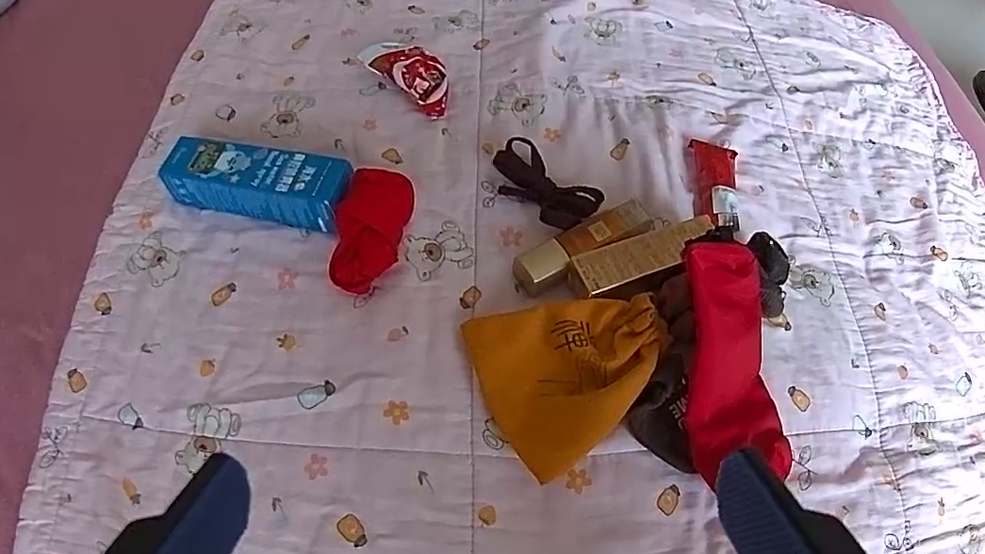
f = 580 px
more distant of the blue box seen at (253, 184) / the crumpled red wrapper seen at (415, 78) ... The crumpled red wrapper.
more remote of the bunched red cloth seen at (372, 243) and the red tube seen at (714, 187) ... The red tube.
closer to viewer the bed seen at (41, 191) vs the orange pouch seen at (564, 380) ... The orange pouch.
